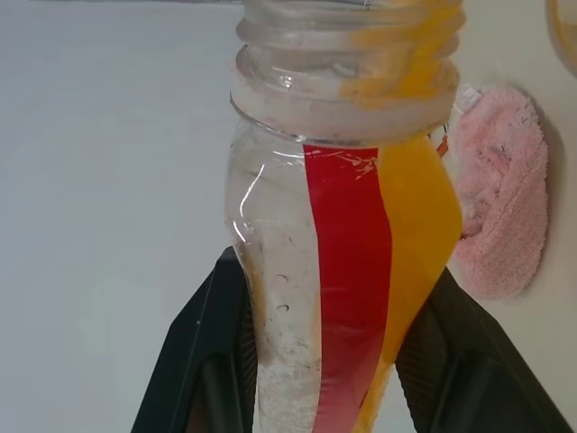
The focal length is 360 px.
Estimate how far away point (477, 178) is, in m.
0.353
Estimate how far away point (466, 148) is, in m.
0.391
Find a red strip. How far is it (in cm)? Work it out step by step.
Position in the image: (355, 338)
Endpoints: (321, 289), (388, 287)
Size in the image = √((388 - 321)² + (289 - 287)²) = 67 px
True size ≈ 1.2 cm
Depth = focal length × true size / size in the image = 360 × 1.2 / 67 = 6.4 cm
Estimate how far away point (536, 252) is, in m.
0.299
